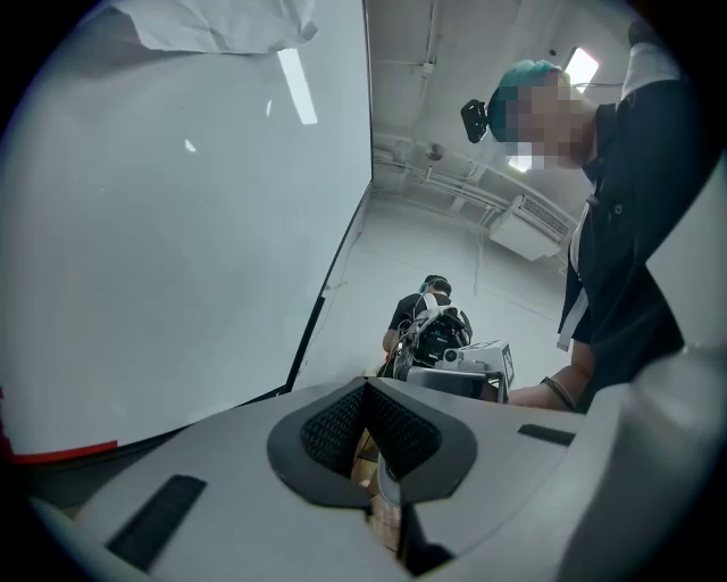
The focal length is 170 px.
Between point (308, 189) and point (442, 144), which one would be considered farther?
point (442, 144)

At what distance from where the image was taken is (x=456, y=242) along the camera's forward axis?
230.4 cm

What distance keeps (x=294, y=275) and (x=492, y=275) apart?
8.933ft

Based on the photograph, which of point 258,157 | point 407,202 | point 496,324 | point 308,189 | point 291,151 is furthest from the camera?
point 407,202

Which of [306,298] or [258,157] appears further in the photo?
[306,298]

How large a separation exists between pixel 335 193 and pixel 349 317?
1665 millimetres

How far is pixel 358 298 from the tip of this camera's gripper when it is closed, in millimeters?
1960

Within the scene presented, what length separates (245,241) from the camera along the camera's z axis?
218 mm

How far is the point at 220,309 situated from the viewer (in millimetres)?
205

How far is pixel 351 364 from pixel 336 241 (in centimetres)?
162.4

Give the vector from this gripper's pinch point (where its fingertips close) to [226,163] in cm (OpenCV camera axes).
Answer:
(-16.7, -20.2, 2.9)

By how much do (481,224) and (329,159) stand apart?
9.429 ft

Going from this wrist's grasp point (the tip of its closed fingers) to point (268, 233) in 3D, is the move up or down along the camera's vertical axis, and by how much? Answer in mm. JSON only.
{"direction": "up", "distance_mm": 150}

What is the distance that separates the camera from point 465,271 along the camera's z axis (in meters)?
2.191

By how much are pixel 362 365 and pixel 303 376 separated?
69.5 centimetres

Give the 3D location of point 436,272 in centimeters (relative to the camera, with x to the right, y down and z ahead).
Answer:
(98.1, -25.2, 219.0)

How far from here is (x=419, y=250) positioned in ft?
7.465

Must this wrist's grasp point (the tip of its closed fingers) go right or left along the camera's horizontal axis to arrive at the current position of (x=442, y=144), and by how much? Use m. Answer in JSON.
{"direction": "right", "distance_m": 0.872}

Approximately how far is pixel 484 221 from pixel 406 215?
1.250 meters

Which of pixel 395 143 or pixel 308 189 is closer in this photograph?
pixel 308 189

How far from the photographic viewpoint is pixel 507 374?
0.540 feet

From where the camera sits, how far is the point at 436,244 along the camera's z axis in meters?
2.298

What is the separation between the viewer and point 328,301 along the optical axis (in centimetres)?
201.6

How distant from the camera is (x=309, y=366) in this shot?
71.86 inches

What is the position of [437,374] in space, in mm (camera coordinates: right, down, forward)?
(71, 80, 146)

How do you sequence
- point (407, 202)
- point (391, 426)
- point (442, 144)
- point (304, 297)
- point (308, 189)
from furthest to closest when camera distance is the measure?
point (407, 202), point (442, 144), point (304, 297), point (308, 189), point (391, 426)

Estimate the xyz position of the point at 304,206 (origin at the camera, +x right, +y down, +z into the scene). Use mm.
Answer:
(-124, -179, 330)
